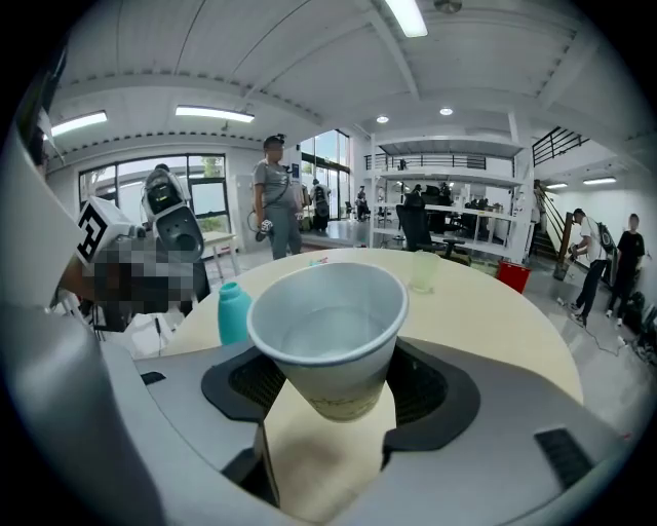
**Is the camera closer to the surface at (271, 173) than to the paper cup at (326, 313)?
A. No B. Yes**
A. No

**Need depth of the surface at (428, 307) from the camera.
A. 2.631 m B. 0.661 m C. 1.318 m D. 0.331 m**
D. 0.331 m

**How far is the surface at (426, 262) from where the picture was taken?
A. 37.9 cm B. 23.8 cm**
A. 37.9 cm

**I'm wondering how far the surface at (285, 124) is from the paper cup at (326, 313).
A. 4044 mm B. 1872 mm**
A. 4044 mm

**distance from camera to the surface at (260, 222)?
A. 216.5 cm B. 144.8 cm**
B. 144.8 cm

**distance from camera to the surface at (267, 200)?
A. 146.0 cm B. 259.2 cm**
A. 146.0 cm

